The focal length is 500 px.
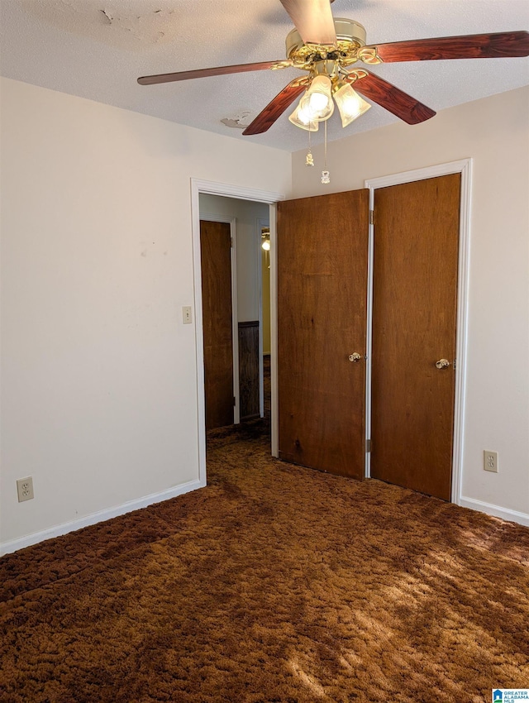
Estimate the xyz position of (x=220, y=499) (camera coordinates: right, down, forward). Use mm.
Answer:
(-289, 963, 3238)

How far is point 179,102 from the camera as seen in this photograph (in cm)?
275

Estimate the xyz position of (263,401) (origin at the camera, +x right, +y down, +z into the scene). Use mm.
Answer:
(-13, 538, 5340)

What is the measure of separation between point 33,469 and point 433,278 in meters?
2.55

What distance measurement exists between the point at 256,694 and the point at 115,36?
253 centimetres

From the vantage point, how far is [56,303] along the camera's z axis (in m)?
2.67

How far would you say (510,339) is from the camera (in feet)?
9.12

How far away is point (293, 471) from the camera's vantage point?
371 cm

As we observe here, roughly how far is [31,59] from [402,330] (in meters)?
2.49

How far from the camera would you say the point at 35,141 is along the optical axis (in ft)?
8.34

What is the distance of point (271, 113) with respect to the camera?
6.75ft

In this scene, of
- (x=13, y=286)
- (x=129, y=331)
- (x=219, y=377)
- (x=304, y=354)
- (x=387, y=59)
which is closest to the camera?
(x=387, y=59)

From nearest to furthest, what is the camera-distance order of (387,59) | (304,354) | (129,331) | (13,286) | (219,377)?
1. (387,59)
2. (13,286)
3. (129,331)
4. (304,354)
5. (219,377)

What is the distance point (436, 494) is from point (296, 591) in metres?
1.33

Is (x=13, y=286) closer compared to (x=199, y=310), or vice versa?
(x=13, y=286)

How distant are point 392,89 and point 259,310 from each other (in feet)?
11.4

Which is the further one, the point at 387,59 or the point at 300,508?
the point at 300,508

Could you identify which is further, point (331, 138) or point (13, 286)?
point (331, 138)

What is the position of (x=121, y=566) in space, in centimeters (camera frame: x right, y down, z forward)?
(-71, 107, 246)

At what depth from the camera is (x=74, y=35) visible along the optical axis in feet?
6.58

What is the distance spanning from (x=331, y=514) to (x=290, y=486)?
1.61 ft

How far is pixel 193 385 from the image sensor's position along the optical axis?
3.36 meters

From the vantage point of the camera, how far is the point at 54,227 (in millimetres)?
2639
